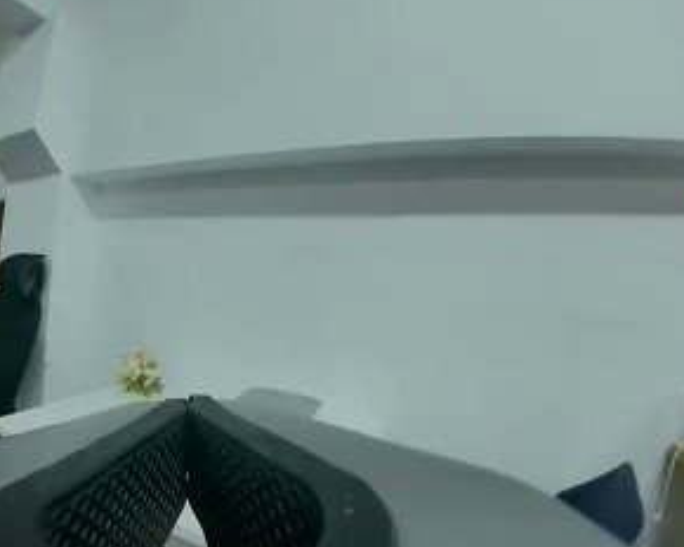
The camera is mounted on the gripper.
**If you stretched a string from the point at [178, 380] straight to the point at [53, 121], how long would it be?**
around 103.0 cm

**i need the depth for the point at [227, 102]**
around 90.1 cm

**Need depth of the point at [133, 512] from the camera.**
around 7.1 cm

